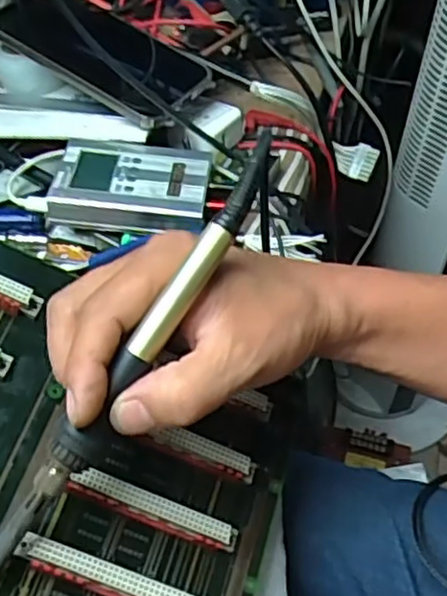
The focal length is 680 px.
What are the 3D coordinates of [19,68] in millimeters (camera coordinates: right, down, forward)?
(-149, -168, 502)

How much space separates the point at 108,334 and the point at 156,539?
11.0cm

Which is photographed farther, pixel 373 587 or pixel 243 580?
pixel 373 587

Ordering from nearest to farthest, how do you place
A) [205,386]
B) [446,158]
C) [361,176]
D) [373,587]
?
1. [205,386]
2. [373,587]
3. [361,176]
4. [446,158]

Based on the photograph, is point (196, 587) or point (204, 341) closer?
point (204, 341)

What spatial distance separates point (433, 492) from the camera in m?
0.446

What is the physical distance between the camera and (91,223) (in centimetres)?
45.0

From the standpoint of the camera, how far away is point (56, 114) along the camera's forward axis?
49.4cm

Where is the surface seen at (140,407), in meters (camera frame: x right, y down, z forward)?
(-0.033, 0.043, 0.268)

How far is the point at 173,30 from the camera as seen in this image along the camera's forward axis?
53.2cm

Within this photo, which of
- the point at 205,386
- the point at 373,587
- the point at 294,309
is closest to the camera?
the point at 205,386

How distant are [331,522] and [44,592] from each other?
0.182 metres

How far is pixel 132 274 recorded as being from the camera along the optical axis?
0.280 metres

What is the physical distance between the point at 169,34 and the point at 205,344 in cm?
33.6

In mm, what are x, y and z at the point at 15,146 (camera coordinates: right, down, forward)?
(-150, -109, 493)

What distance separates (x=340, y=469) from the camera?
0.445 metres

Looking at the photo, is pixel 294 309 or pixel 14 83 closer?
pixel 294 309

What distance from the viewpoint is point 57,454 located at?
0.272m

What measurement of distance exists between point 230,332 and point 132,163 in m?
0.221

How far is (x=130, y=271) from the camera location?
28.1cm

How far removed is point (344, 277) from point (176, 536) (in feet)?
0.481

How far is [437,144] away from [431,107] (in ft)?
0.132

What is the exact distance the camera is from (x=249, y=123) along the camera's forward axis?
1.799ft
